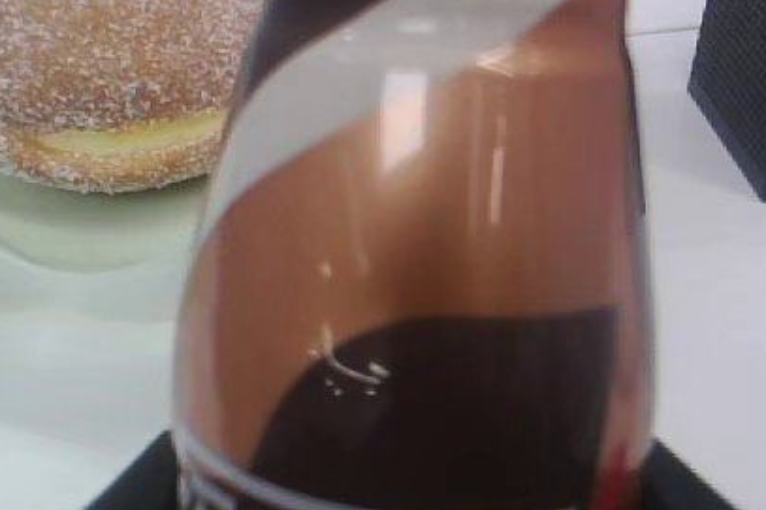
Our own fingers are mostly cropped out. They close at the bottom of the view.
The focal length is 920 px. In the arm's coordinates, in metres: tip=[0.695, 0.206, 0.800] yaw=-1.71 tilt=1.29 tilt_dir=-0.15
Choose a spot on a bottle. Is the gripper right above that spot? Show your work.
Bottle: at (413, 422)
Spot straight below the gripper: (404, 495)
Offset right in the picture ≈ -0.001 m
Offset up in the picture ≈ -0.024 m (as if seen from straight overhead; perspective puts the point's pixel above the landing spot)
Picture right, in the arm's axes = (cos(yaw), sin(yaw)) = (cos(-1.71), sin(-1.71)) = (-0.139, -0.990)
Picture up, in the arm's axes = (-sin(yaw), cos(yaw)) = (0.990, -0.139)
Move = offset right × picture right + offset up × picture up = -0.001 × (-0.139, -0.990) + (-0.024) × (0.990, -0.139) = (-0.024, 0.004) m
Goal = tip + move = (0.695, 0.206) + (-0.024, 0.004) = (0.671, 0.210) m
Length of the move = √((-0.024)² + 0.004²) = 0.024 m
Lined up (within 0.02 m)? 0.024 ≥ 0.02, so no
